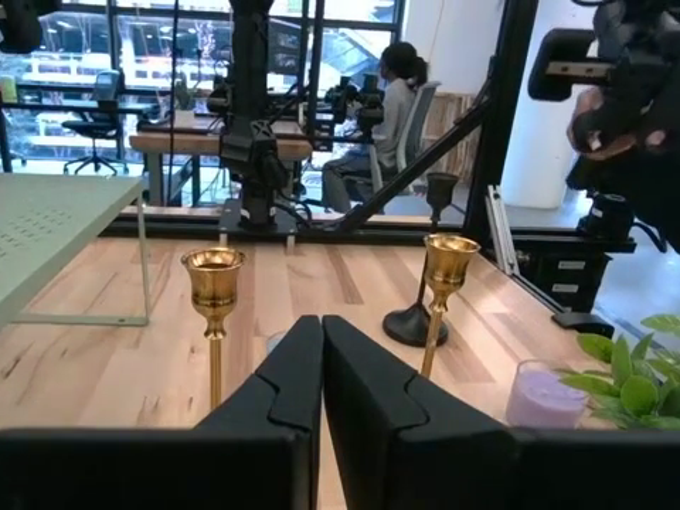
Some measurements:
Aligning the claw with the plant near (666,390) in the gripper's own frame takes 162mm right and 69mm down.
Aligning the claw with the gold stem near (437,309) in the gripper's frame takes 87mm right and 71mm down.
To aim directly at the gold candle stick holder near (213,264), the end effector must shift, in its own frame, down.
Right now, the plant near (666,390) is 191mm from the gripper tips.
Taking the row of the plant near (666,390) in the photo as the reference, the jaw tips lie above it.
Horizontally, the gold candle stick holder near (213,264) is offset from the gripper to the left.
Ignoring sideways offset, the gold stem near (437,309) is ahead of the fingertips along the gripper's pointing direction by 162mm.
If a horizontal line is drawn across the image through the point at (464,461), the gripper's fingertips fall above it.
